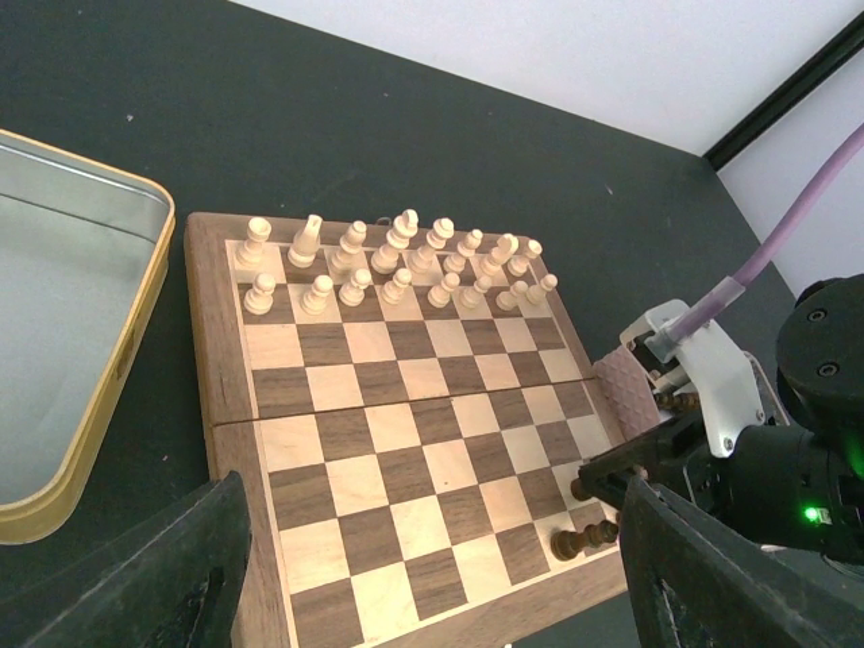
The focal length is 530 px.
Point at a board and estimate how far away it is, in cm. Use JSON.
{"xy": [409, 439], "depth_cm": 31.8}
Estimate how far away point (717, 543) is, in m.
0.07
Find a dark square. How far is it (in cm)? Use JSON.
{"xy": [434, 574], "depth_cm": 28.3}
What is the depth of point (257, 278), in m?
0.29
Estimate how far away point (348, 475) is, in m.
0.29
